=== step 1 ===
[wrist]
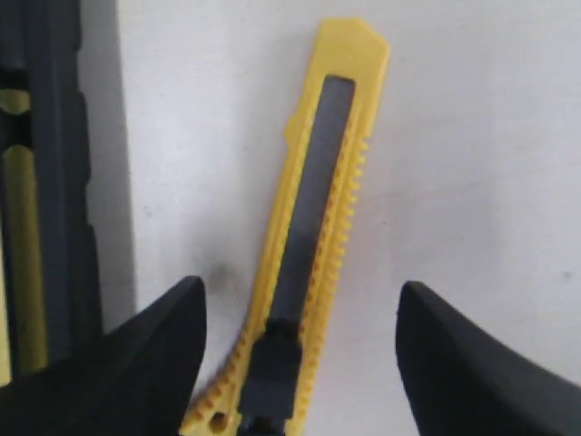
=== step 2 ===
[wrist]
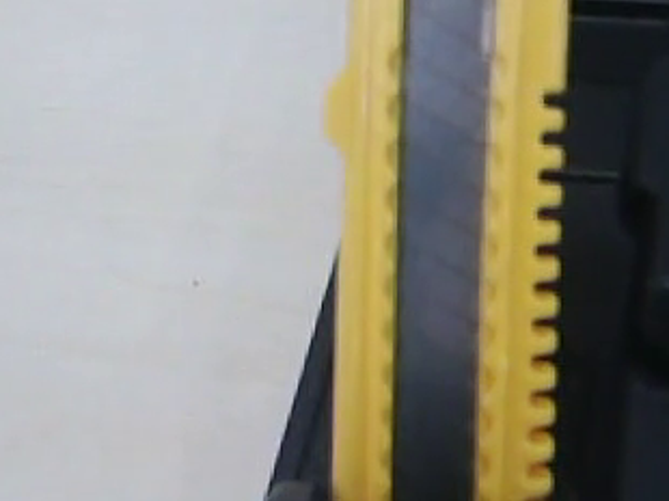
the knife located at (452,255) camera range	106 mm.
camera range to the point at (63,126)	250 mm.
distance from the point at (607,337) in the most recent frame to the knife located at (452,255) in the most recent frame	86 mm.
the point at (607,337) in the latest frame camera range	183 mm.
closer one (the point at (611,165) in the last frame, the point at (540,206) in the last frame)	The point at (540,206) in the last frame.
